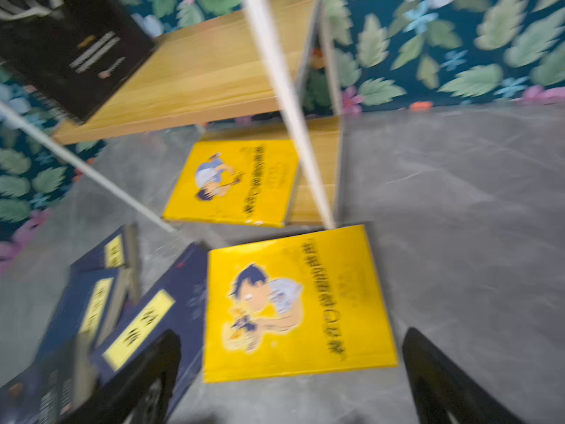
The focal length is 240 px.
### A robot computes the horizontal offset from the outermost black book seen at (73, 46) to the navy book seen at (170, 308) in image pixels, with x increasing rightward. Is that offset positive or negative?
positive

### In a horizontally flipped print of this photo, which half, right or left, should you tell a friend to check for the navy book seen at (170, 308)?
right

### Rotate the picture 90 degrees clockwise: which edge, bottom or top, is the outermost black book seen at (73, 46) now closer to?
top

